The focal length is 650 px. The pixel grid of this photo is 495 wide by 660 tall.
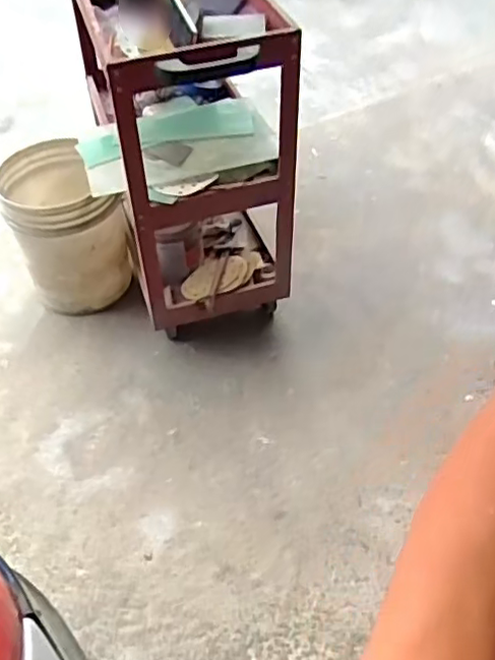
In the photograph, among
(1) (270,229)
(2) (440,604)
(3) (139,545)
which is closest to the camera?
(2) (440,604)

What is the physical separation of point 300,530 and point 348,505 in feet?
0.343

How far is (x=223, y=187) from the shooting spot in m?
1.277

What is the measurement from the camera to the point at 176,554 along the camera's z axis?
1.219 meters

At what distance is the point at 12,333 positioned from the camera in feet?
5.179

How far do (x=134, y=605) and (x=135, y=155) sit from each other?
0.812 m

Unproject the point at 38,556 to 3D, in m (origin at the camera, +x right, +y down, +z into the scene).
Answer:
(-0.397, 0.430, 1.214)

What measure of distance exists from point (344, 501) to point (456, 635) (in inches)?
41.15

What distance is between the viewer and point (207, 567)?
120.9cm

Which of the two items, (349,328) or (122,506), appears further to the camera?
(349,328)

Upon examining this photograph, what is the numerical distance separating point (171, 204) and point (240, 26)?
1.121ft

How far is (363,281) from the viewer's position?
66.46 inches

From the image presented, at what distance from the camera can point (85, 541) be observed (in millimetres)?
1244

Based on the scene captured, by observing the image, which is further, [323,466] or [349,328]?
[349,328]

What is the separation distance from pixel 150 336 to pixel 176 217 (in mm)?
394

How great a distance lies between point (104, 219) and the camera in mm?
1359

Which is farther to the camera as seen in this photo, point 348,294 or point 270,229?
point 348,294

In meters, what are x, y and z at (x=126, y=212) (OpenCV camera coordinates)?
(-0.257, -0.250, 1.367)

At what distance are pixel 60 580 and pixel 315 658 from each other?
1.561 ft

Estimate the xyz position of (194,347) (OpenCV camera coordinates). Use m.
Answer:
(-0.128, 0.042, 1.566)

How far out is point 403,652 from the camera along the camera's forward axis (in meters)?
0.260

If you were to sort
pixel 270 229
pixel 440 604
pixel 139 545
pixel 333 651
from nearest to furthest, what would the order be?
pixel 440 604 < pixel 333 651 < pixel 139 545 < pixel 270 229

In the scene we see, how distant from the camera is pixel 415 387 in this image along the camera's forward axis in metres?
1.453
